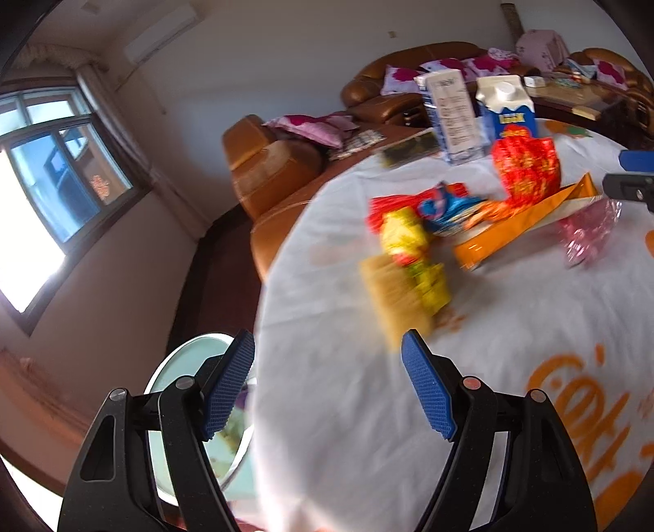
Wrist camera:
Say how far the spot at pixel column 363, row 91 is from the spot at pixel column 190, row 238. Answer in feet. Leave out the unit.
7.2
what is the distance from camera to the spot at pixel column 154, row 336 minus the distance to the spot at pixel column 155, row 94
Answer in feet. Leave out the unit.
-1.3
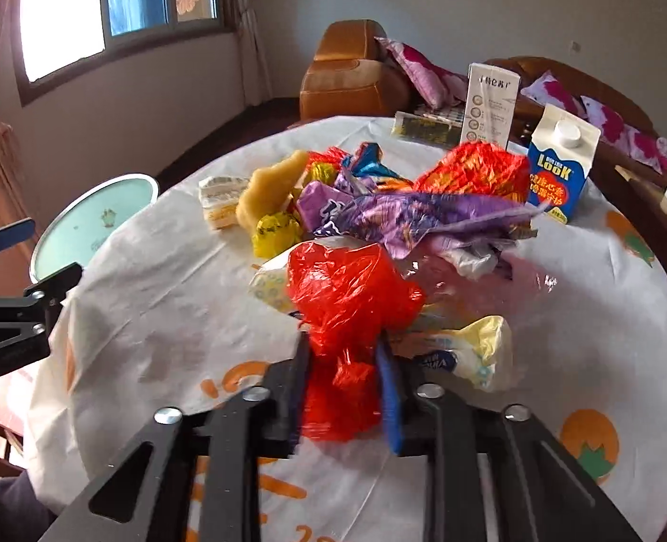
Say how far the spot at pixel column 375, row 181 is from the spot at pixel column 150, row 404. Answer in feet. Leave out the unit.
0.7
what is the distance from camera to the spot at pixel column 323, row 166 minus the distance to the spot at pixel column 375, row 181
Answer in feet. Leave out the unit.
0.1
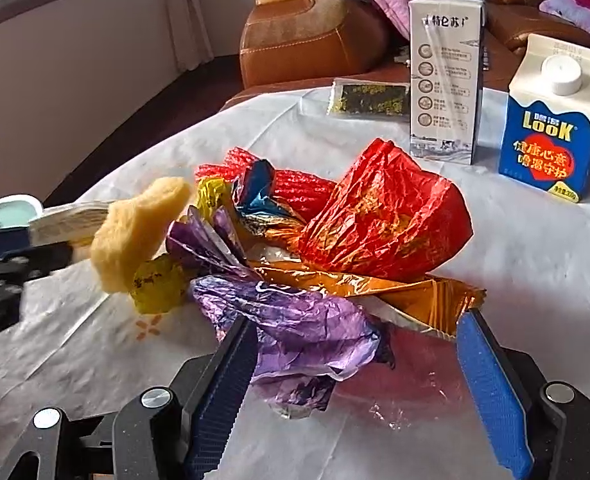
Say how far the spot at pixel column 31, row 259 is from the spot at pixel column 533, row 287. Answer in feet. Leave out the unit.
0.9
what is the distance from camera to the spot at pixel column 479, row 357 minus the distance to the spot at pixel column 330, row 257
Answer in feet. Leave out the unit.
-0.3
